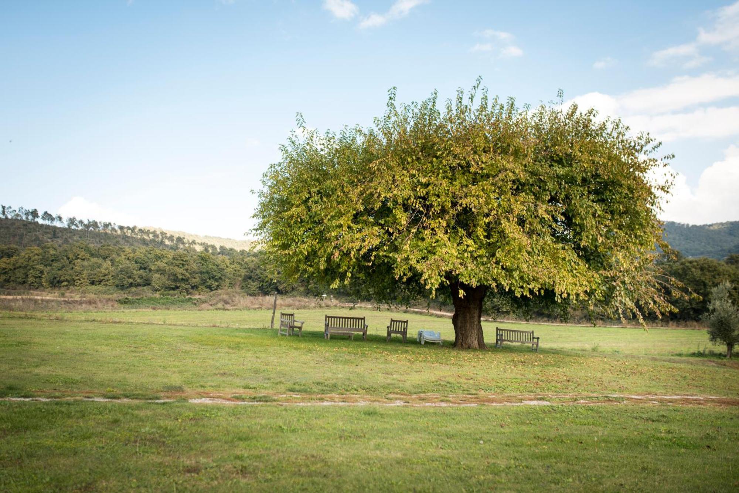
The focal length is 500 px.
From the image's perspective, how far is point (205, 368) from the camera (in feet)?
43.2

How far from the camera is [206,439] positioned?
6.68m

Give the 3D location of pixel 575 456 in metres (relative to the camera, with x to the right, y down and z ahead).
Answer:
(2.80, 2.84, 6.78)

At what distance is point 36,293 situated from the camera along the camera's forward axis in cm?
6512

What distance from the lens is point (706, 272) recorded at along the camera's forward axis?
198 ft

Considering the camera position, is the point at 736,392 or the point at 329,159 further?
the point at 329,159

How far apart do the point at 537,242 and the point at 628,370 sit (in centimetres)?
574

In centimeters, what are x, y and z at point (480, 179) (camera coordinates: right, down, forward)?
(420, -252, 1886)

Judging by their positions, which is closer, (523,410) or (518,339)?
(523,410)

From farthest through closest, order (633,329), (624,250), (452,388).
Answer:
(633,329)
(624,250)
(452,388)

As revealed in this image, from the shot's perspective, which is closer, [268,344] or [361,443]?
[361,443]

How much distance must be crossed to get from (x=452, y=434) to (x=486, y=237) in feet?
40.2

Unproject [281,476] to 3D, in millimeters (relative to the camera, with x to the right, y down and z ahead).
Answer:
(-958, 2504, 5465)

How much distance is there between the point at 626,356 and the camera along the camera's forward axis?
25.1 m

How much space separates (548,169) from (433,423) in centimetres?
1361

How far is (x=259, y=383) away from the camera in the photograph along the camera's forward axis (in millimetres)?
11609

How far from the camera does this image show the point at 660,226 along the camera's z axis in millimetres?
21078

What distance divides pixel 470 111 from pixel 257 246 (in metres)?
11.6

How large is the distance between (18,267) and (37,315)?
5045cm

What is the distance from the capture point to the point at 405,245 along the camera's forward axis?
1753 cm

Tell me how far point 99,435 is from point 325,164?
680 inches

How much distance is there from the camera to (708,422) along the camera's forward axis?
963 centimetres

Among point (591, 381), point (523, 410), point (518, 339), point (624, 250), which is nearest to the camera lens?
point (523, 410)
